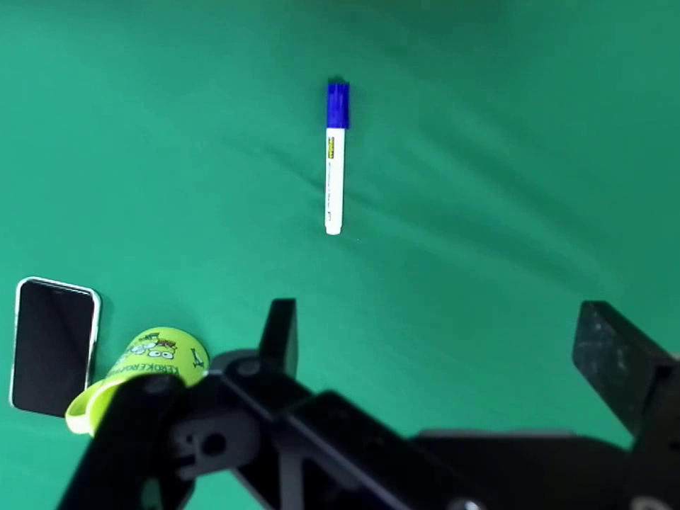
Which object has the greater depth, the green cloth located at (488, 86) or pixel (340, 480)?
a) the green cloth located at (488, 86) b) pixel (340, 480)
a) the green cloth located at (488, 86)
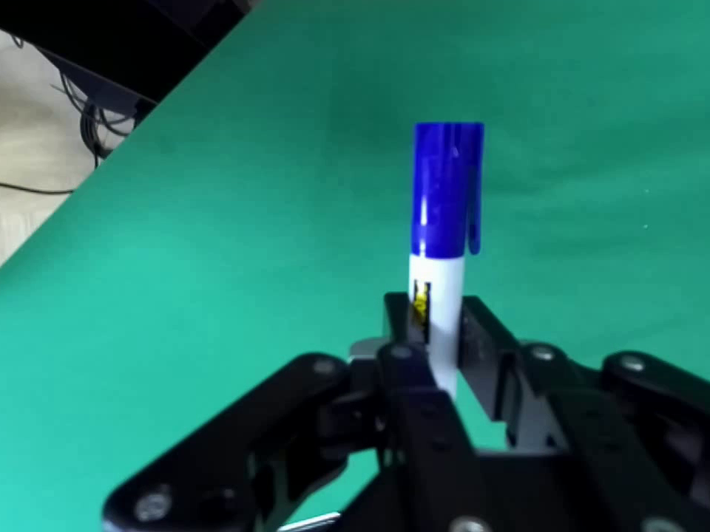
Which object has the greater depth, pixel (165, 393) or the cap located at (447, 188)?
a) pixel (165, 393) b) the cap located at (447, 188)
a) pixel (165, 393)
